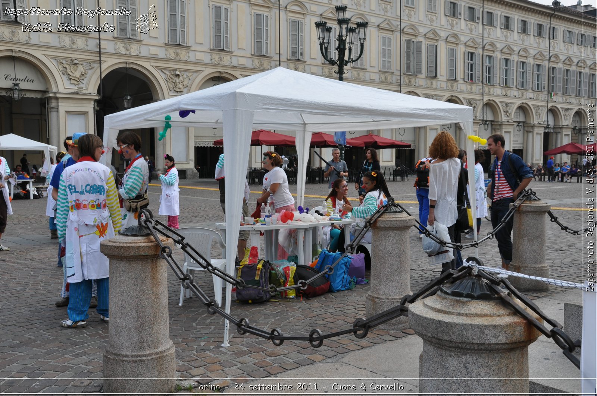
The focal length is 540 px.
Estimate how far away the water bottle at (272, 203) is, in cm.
755.9
